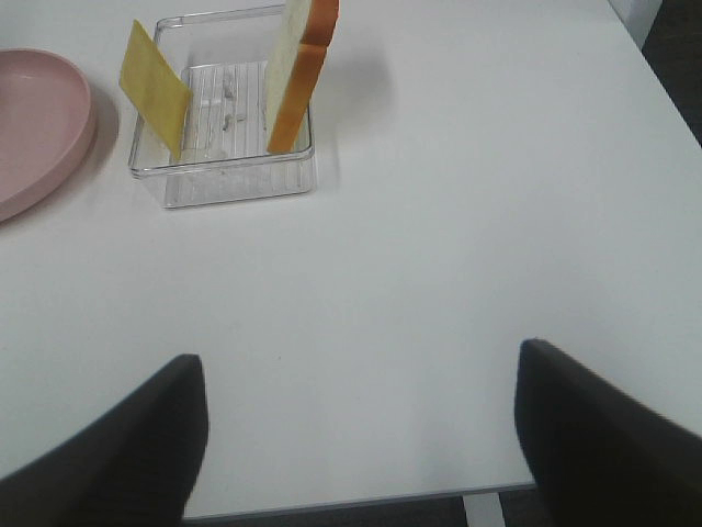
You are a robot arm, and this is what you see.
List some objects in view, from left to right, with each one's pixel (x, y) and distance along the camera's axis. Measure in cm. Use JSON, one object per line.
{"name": "pink plate", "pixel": [47, 115], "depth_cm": 49.0}
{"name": "yellow cheese slice", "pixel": [160, 97], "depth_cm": 45.0}
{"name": "clear plastic basket", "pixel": [222, 57], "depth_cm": 52.4}
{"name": "bread slice", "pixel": [297, 57], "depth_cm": 37.9}

